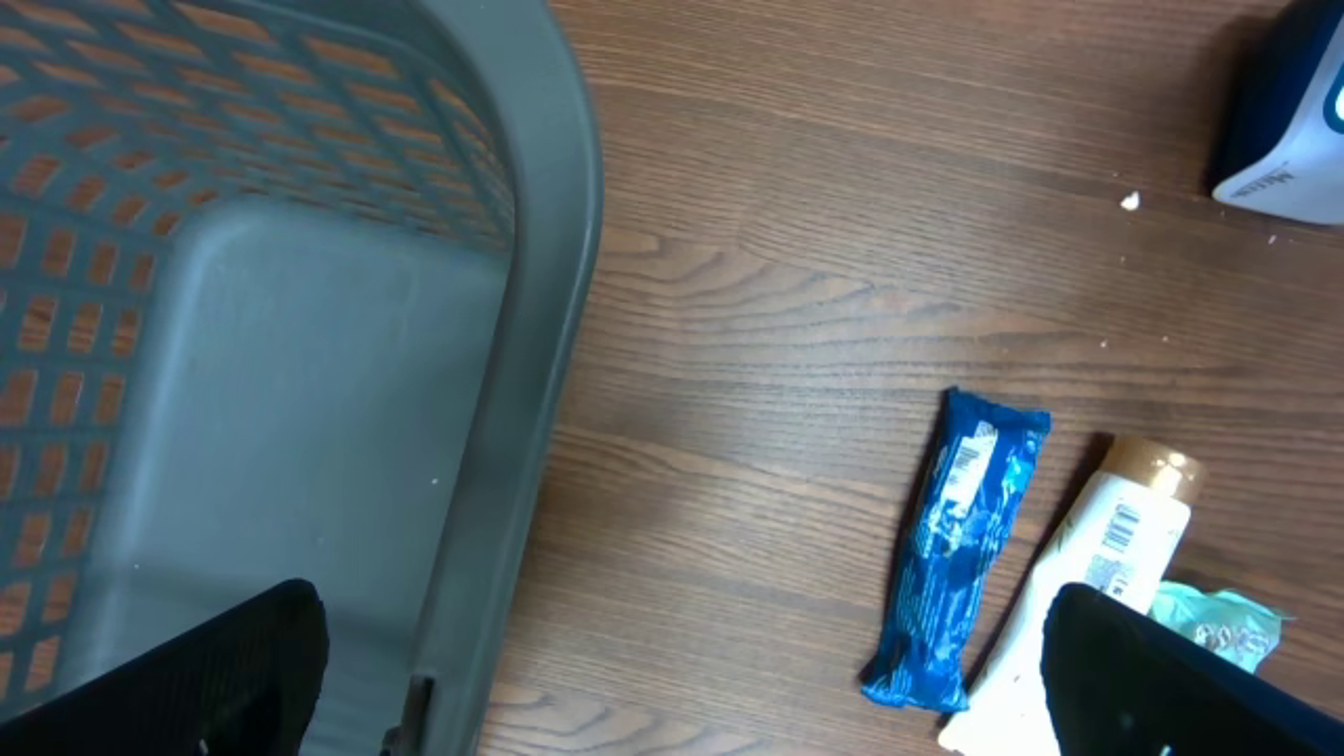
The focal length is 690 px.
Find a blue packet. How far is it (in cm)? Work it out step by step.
Position in the image: (977, 479)
Opposite edges: (911, 704), (1000, 406)
Apparent size = sqrt((1000 - 911)^2 + (704 - 406)^2) = 311 px
Actual size: about 17.8 cm
Depth = focal length * actual size / apparent size = 690 * 17.8 / 311 = 39.5 cm
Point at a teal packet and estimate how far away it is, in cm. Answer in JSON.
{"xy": [1221, 620], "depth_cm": 37.7}
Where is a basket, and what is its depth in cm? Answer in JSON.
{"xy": [301, 169], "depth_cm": 32.4}
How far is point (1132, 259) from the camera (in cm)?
41.3
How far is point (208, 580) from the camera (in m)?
0.410
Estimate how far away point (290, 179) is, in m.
0.348
